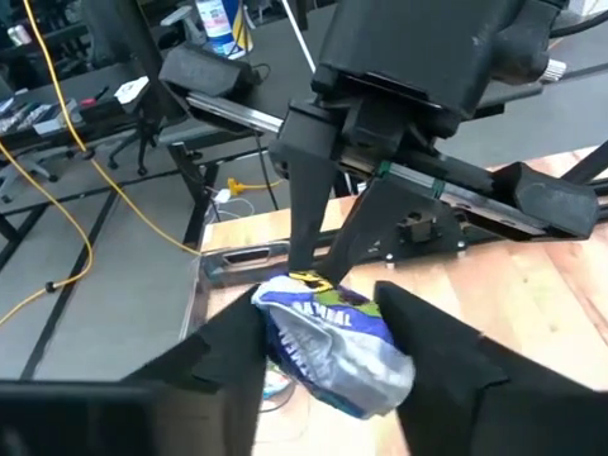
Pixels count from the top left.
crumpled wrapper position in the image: <300, 336>
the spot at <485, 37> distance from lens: 11.9 cm
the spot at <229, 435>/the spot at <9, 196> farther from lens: the spot at <9, 196>
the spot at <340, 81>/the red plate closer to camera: no red plate visible
